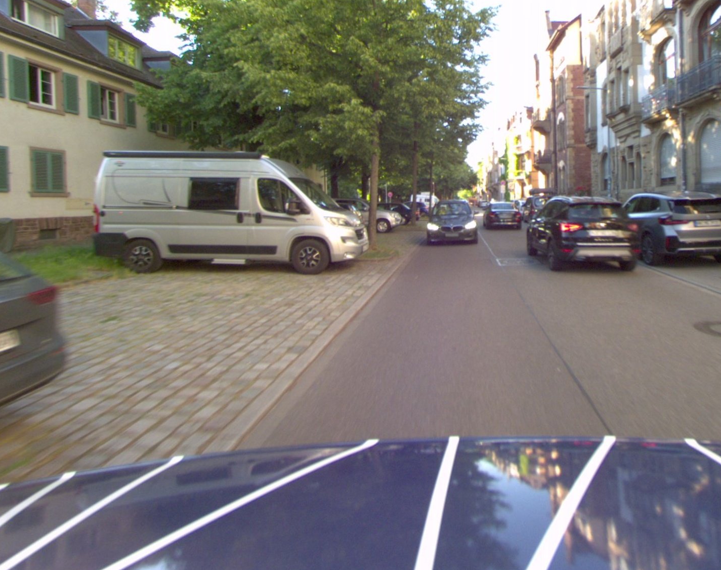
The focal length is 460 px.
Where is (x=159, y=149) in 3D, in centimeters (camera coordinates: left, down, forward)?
(872, -621, 2234)

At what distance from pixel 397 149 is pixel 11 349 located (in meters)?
21.7

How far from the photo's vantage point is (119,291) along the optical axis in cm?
946

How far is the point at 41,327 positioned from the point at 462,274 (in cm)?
750

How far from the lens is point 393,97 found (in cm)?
1078

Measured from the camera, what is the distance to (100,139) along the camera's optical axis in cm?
1907

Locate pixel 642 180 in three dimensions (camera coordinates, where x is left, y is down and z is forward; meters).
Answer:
(-12.37, -4.37, 17.72)

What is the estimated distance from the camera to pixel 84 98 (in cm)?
1819

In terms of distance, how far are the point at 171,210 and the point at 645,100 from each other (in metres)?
18.2

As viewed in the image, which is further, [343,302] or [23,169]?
[23,169]

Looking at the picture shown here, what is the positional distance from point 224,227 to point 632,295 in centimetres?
789

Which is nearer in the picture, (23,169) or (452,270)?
(452,270)

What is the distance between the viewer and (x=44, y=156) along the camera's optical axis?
17.0 metres

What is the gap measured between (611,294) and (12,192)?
56.7 feet

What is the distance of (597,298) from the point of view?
274 inches

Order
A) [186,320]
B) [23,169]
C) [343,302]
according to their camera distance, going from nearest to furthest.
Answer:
1. [186,320]
2. [343,302]
3. [23,169]

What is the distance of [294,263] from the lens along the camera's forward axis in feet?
32.3

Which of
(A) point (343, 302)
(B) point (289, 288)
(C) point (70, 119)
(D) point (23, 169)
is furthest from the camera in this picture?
(C) point (70, 119)

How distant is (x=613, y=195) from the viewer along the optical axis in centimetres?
2155

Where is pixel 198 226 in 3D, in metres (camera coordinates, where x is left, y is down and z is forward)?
(3.10, -1.24, 10.08)

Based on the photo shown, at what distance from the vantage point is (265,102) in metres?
11.1

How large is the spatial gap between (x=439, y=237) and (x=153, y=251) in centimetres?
835

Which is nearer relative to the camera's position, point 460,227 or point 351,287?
point 351,287
